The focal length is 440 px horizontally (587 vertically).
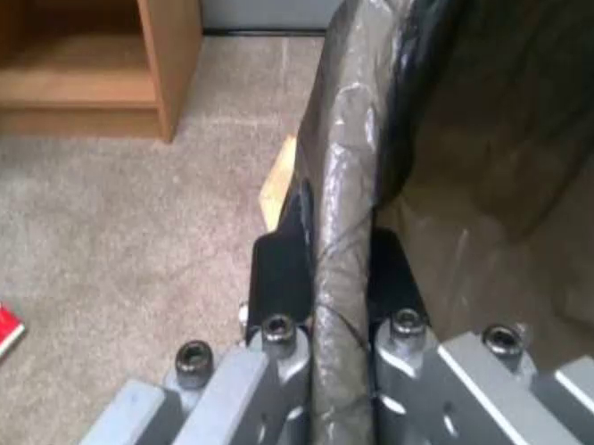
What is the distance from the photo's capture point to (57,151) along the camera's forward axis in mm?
791

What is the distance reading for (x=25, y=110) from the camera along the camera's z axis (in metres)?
0.797

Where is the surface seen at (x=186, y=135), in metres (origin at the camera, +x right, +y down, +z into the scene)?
(-0.210, -0.123, 0.813)

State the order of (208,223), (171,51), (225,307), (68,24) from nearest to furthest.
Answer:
(225,307), (208,223), (171,51), (68,24)

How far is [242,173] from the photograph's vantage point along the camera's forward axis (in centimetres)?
75.6

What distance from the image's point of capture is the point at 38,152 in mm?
787

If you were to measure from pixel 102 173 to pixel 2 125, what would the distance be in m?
0.243

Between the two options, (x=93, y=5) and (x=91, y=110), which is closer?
(x=91, y=110)

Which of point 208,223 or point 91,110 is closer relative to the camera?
point 208,223

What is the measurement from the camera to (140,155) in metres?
0.782

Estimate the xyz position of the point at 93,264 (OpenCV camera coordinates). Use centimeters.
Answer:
(-31.1, 4.8, 64.9)

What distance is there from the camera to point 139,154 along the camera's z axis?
785 millimetres

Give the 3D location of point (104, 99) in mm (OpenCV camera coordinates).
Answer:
(-356, -170, 782)

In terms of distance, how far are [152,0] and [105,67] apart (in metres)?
0.215

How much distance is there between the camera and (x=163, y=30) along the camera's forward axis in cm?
74.6

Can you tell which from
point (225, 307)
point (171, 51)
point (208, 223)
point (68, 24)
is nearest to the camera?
point (225, 307)

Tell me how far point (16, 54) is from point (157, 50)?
37.3 cm

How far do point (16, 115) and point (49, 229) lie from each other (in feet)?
0.805

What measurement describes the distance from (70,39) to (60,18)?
8.6 centimetres

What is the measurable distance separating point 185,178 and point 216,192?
62mm

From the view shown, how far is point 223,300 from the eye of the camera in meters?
0.613

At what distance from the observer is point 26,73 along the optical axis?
82.2cm

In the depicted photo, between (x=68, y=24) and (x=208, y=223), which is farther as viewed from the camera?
(x=68, y=24)
